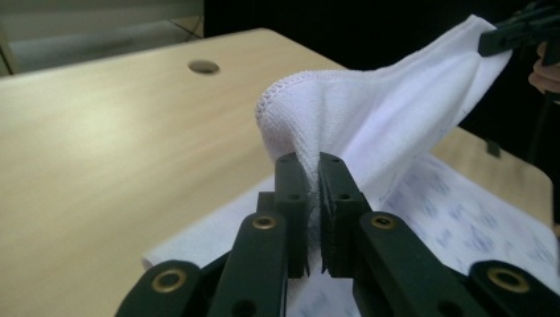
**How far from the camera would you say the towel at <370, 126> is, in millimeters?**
It's roughly 173mm from the lens.

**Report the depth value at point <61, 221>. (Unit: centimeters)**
Looks like 22.9cm.

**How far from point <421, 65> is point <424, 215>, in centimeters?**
It comes to 17.6cm.

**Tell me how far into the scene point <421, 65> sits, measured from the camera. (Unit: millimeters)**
Approximately 222mm.

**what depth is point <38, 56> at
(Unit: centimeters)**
It's roughly 141.4cm from the lens.

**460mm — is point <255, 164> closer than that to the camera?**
yes

